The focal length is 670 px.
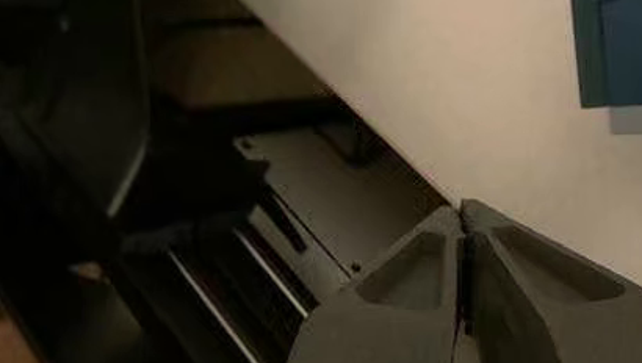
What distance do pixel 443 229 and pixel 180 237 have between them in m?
0.316

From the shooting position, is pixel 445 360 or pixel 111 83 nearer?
pixel 445 360

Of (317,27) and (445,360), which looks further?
(317,27)

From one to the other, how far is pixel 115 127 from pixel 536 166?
0.220 m

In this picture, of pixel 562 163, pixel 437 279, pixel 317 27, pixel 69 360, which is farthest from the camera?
pixel 317 27

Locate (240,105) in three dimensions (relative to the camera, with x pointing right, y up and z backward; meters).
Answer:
(-0.071, 0.071, -0.620)

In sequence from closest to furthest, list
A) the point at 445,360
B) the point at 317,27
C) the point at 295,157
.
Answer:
the point at 445,360
the point at 317,27
the point at 295,157

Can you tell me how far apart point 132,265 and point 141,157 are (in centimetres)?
6.9

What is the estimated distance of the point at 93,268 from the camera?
1.322 feet

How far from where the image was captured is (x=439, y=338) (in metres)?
0.080

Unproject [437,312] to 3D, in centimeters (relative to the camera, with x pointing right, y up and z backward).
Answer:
(1.5, -1.7, -8.7)

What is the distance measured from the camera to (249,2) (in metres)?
0.444

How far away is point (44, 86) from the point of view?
1.320ft

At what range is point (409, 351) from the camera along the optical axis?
7.8cm

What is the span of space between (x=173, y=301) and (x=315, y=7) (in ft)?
0.621

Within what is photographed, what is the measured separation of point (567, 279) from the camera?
94mm

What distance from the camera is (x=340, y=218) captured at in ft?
1.825

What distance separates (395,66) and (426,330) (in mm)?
310

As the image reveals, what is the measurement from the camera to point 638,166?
0.300 meters

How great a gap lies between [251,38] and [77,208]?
22.0cm

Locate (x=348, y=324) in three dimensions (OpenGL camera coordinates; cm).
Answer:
(0.4, -1.7, -8.4)

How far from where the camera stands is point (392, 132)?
386mm

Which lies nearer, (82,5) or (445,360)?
(445,360)
